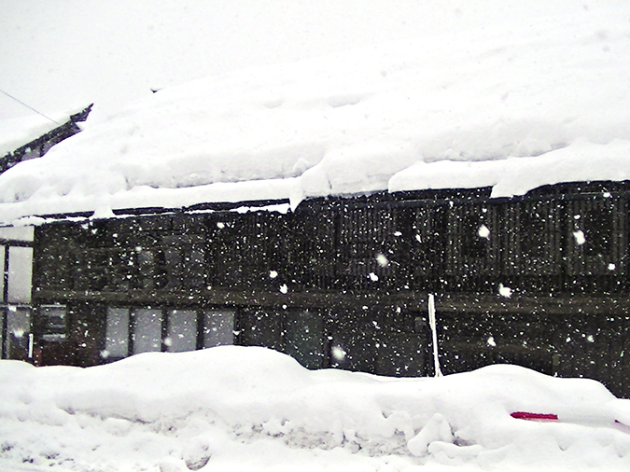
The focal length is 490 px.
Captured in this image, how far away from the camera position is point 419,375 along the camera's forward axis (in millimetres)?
7619

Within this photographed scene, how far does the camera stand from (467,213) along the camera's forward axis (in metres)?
7.30

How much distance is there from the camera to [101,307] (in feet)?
33.2

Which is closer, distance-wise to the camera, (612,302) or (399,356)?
(612,302)

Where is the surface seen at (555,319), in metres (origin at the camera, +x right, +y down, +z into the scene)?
(3.52, 1.22, 6.95)

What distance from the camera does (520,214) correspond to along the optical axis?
22.8 feet

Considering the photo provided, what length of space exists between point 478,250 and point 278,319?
3.60m

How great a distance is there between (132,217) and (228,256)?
220 centimetres

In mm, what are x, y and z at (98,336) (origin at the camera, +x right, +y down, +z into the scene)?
(-4362, 2025, 10056)

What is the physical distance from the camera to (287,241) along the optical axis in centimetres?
842

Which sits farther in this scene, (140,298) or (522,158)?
(140,298)

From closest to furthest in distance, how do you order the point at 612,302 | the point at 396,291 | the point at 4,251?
the point at 612,302
the point at 396,291
the point at 4,251

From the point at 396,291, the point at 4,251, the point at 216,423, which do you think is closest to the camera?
the point at 216,423

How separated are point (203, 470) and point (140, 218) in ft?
19.7

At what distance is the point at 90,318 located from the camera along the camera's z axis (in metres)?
10.2

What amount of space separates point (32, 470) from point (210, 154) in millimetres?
5719

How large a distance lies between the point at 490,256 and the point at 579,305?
4.48ft

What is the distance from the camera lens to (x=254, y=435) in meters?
5.20

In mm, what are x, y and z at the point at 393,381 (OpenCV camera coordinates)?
(970, 1804, 5971)

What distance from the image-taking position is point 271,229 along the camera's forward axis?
337 inches

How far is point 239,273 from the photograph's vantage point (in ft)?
28.8

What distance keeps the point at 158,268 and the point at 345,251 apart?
3830mm

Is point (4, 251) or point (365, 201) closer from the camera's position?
point (365, 201)
